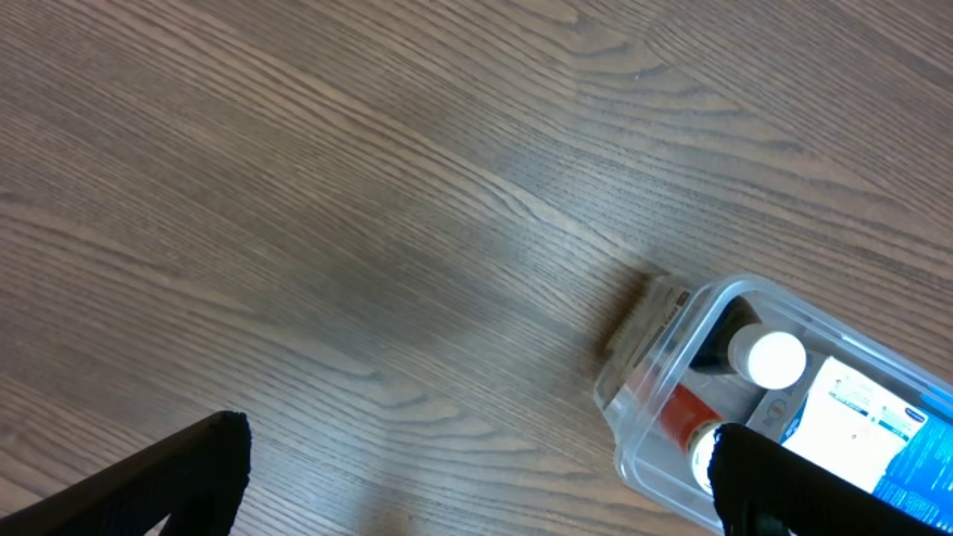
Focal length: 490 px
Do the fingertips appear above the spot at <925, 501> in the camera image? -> Yes.
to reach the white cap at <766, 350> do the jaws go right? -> Yes
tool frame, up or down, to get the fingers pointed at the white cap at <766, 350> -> It's down.
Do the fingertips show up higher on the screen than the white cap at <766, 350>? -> No.
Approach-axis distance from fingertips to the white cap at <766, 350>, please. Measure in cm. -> Something like 12.4cm.
